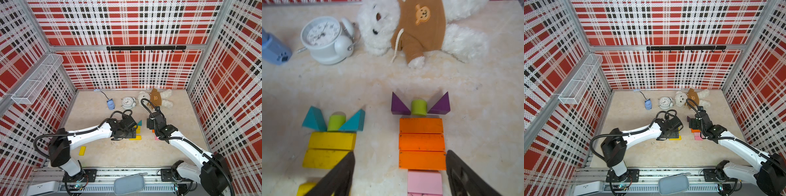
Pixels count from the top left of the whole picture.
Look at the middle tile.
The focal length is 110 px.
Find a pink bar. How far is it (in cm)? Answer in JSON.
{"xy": [424, 181], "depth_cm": 19.3}
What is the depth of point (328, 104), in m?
0.266
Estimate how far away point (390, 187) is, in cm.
20.4
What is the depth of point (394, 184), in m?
0.206
